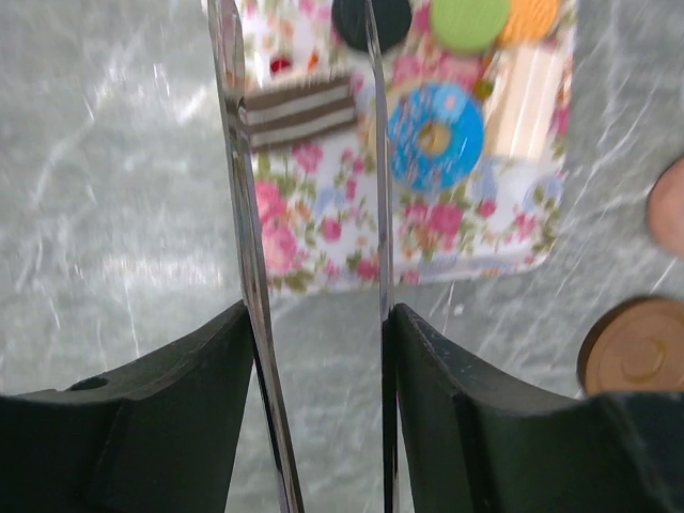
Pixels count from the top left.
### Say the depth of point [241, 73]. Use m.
Maybe 0.247 m.

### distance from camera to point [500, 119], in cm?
It's about 24.9 cm away.

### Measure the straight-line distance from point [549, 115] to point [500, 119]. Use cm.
Somewhere around 3.1 cm.

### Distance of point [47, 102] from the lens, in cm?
Estimated at 23.9 cm.

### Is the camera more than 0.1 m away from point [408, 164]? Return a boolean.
True

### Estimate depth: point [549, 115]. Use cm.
Its depth is about 25.1 cm.

